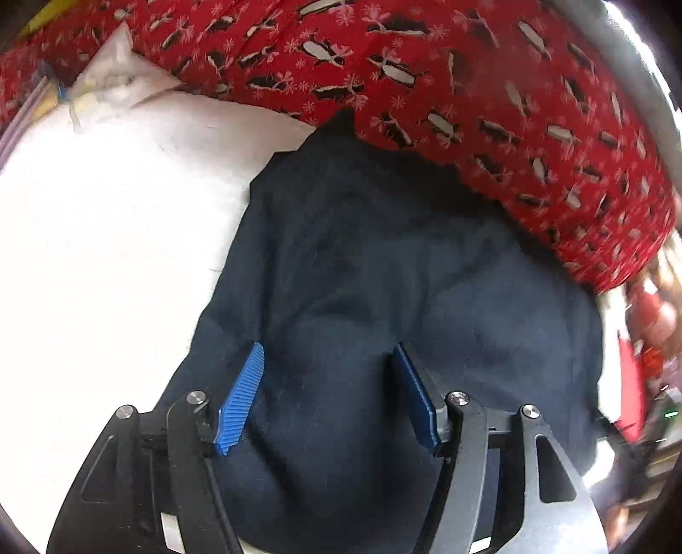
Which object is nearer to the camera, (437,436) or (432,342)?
(437,436)

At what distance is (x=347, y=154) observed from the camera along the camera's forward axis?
0.21m

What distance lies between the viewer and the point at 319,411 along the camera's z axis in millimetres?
110

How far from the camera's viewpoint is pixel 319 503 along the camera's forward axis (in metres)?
0.09

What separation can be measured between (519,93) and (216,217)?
1.059 feet

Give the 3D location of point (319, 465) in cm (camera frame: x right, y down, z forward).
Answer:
(-0.6, 8.3, 9.8)

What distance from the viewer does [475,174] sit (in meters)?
0.28

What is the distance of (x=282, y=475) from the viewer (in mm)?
93

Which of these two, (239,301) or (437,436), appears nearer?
(437,436)

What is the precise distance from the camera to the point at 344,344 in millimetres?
128

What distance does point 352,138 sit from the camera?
0.22 meters

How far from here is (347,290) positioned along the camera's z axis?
0.466 ft

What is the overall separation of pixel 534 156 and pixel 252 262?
34.2cm

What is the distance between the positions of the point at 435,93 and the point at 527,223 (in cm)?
23.9

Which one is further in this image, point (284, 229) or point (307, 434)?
point (284, 229)

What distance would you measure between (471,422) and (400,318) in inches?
3.30

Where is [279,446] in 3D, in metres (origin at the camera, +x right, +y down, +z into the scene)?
(-0.023, 0.074, 0.099)

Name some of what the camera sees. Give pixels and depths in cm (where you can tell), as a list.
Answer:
- dark navy garment (384, 277): 15.2 cm
- clear plastic bag (115, 81)
- red penguin-print fabric (426, 85): 21.0 cm
